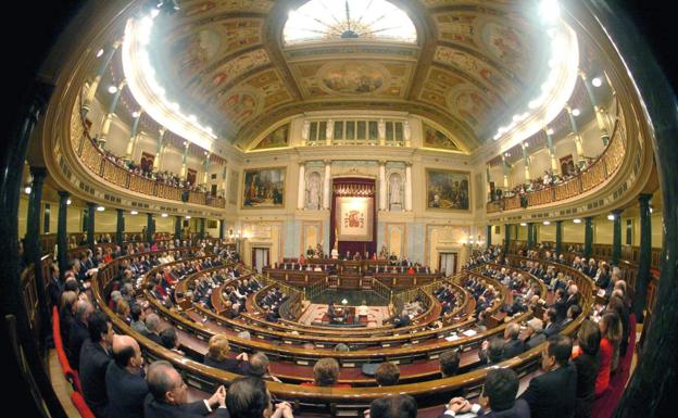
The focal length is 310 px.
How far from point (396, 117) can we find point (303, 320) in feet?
53.4

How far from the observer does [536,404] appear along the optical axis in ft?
6.59

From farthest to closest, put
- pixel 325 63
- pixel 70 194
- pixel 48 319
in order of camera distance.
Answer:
pixel 325 63, pixel 70 194, pixel 48 319

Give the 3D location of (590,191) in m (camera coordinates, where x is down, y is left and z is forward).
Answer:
(-0.57, -8.19, 10.15)

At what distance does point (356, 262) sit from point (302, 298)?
4.40 metres

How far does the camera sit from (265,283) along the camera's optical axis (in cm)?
1612

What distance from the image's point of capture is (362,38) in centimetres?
1694

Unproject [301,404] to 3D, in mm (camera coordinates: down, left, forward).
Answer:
(1512, 290, 2410)

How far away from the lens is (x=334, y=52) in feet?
58.0

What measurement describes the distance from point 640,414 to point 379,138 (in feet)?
74.7

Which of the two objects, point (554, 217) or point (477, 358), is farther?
point (554, 217)

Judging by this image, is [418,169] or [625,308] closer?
[625,308]

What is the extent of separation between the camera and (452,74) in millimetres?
17828

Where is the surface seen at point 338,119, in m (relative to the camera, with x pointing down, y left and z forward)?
(-6.58, 0.04, 23.03)

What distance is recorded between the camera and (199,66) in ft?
52.0

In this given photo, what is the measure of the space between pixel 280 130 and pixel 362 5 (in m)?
10.8

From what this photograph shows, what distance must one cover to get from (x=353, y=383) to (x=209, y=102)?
749 inches

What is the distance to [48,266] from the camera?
20.7 feet

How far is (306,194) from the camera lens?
74.0 ft

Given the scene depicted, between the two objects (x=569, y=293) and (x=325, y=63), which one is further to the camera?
(x=325, y=63)

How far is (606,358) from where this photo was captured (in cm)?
264

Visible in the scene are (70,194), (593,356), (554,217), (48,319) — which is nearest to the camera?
(593,356)

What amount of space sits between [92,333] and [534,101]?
17.0 meters
